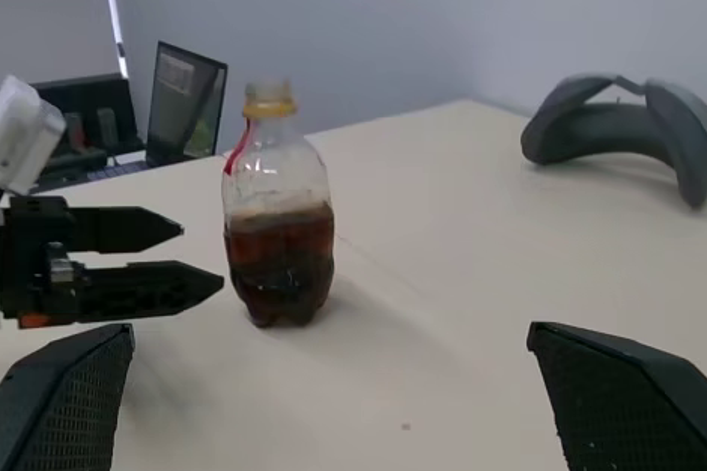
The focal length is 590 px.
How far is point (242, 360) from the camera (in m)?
0.361
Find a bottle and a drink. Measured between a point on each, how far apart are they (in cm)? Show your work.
Bottle: at (277, 209), depth ≈ 35.5 cm
Drink: at (277, 252), depth ≈ 36.5 cm
Difference across the image ≈ 2.5 cm
Depth difference = 36.5 - 35.5 = 1.0 cm
Straight-line distance = √(difference across the image² + depth difference²) = √(2.5² + 1.0²) = 2.7 cm
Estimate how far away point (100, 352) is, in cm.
8.7
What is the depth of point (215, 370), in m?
0.354
